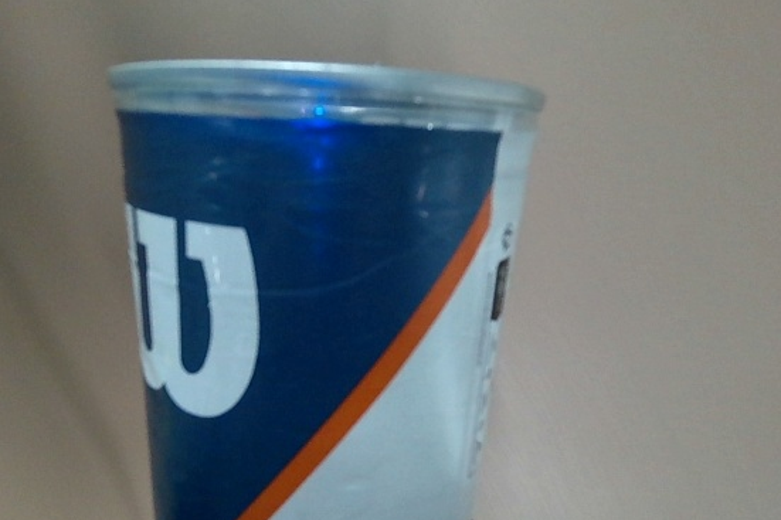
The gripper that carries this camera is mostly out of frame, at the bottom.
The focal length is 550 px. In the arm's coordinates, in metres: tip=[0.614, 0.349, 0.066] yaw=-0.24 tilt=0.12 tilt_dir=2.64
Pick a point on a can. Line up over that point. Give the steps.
Can: pixel (325, 211)
Spot straight below the gripper: (344, 448)
Gap right in the image ~ 0.016 m (measured parallel to the ground, though from here the point appears left of the landing spot)
Gap up in the image ~ 0.081 m
Image right, in the arm's axes = (cos(yaw), sin(yaw)) = (cos(-0.24), sin(-0.24)) = (0.971, -0.238)
Image up, in the arm's axes = (-sin(yaw), cos(yaw)) = (0.238, 0.971)
Move = gap right * image right + gap up * image up = 0.016 * (0.971, -0.238) + 0.081 * (0.238, 0.971) = (0.035, 0.075) m
Target = tip + move = (0.614, 0.349) + (0.035, 0.075) = (0.649, 0.424) m
Distance to move = sqrt(0.035**2 + 0.075**2) = 0.083 m
Lined up to begin with (within 0.02 m)? 0.083 >= 0.02, so no
